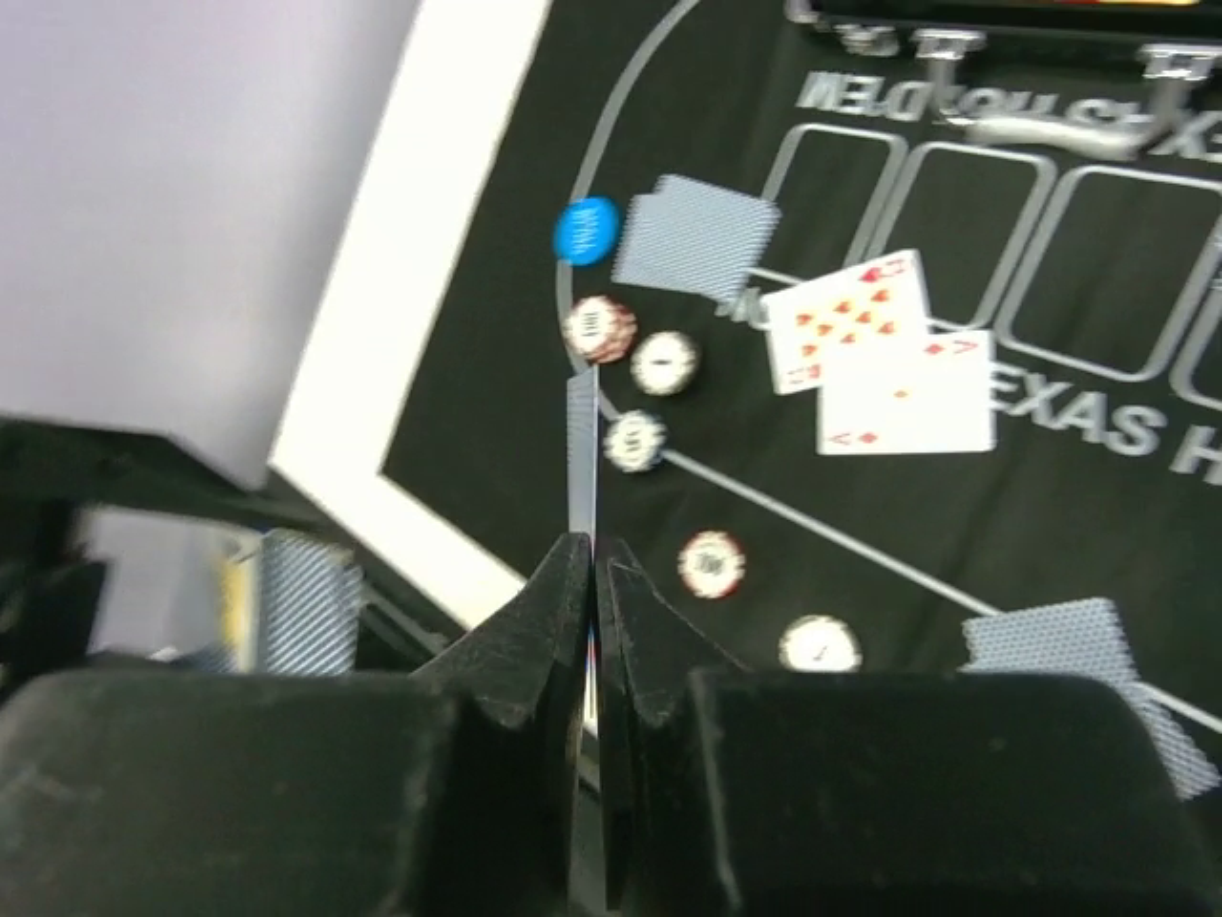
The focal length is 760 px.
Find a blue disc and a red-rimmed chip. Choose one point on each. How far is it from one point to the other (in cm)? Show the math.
Blue disc: pixel (587, 228), depth ≈ 53.7 cm
Red-rimmed chip: pixel (711, 558), depth ≈ 45.6 cm
Difference in the image plane ≈ 23.8 cm
Depth difference = 53.7 - 45.6 = 8.1 cm
Distance = sqrt(difference in the image plane^2 + depth difference^2) = sqrt(23.8^2 + 8.1^2) = 25.1 cm
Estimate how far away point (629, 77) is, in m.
0.539
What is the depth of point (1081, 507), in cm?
34.9
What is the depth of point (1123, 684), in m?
0.332
